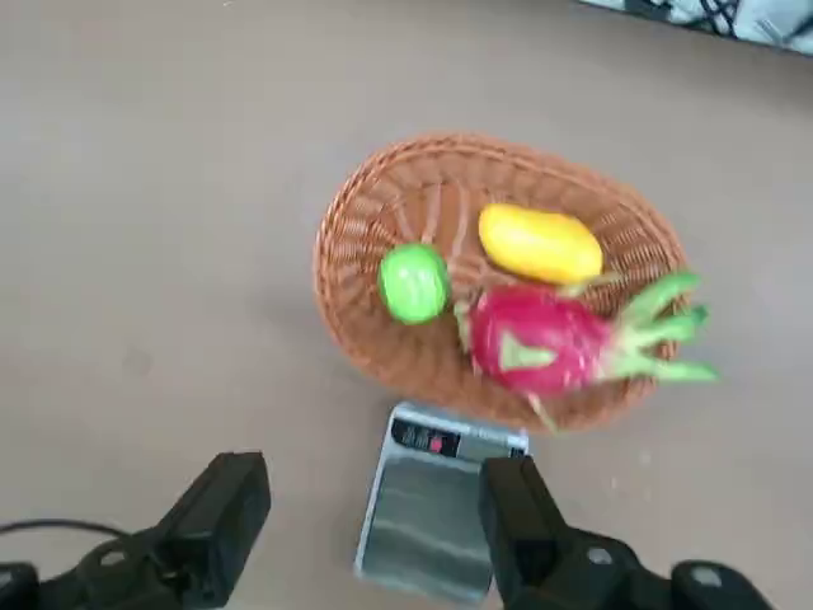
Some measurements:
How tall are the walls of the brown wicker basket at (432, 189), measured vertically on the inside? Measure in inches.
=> 2
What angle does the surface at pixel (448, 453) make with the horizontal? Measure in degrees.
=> 1
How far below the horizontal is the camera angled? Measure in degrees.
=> 84
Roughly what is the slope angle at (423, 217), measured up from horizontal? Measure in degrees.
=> 4
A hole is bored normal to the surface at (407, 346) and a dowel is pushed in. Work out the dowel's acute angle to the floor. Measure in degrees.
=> 34
